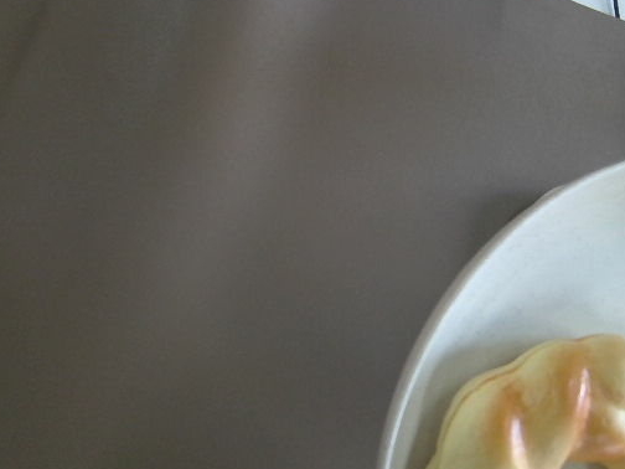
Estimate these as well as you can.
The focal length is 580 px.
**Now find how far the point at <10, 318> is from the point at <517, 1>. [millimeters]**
328

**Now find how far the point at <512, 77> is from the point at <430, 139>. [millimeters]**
67

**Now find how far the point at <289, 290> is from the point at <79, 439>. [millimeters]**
118

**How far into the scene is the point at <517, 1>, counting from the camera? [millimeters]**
345

